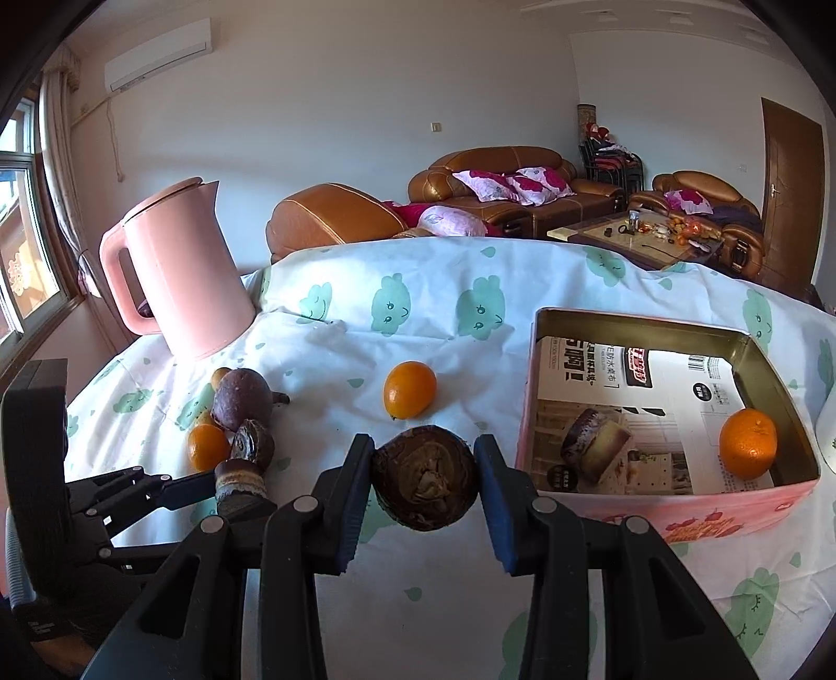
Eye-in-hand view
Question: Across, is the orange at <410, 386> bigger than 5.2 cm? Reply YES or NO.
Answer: NO

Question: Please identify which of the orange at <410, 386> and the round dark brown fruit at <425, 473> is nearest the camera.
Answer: the round dark brown fruit

